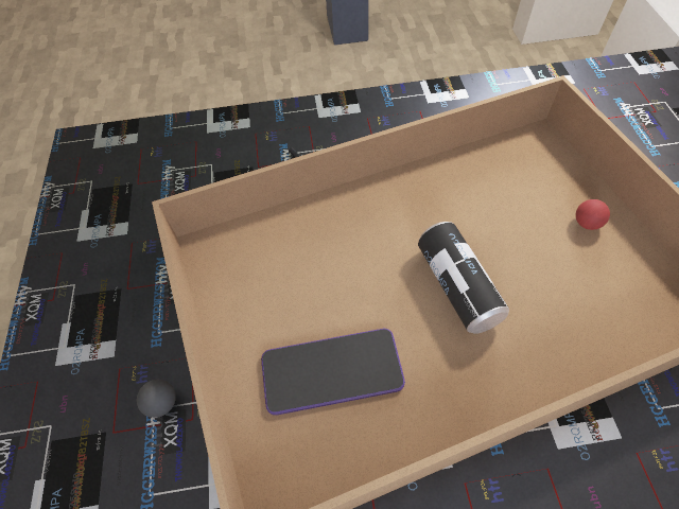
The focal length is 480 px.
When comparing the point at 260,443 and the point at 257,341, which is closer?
the point at 260,443

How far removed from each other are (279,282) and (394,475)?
278mm

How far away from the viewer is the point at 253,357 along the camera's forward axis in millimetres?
564

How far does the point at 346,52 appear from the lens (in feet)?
7.32

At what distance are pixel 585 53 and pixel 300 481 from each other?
231.0cm

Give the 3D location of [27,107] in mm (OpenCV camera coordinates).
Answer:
(-1362, -641, 2109)

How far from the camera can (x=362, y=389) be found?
531mm

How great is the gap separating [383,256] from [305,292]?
0.11 metres

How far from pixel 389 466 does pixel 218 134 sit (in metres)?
0.55

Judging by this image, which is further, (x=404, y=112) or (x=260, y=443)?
(x=404, y=112)

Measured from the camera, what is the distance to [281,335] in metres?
0.58

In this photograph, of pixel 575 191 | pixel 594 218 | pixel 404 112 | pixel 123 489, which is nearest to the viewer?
pixel 123 489

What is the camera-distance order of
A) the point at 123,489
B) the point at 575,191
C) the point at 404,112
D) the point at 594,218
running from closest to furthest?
1. the point at 123,489
2. the point at 594,218
3. the point at 575,191
4. the point at 404,112

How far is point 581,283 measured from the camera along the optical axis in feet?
1.97

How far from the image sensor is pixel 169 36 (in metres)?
2.35

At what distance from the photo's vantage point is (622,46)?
4.821 feet

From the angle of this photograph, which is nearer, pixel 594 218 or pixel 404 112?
pixel 594 218

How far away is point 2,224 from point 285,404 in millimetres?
1726

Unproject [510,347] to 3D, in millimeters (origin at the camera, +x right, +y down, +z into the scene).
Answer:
(198, 107, 558)

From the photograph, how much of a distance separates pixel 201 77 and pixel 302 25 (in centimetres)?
57.7

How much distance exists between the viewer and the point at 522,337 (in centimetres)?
56.4

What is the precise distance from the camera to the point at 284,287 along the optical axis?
61.2 cm

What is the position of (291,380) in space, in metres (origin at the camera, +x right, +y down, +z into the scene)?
(-0.054, 0.140, 0.539)
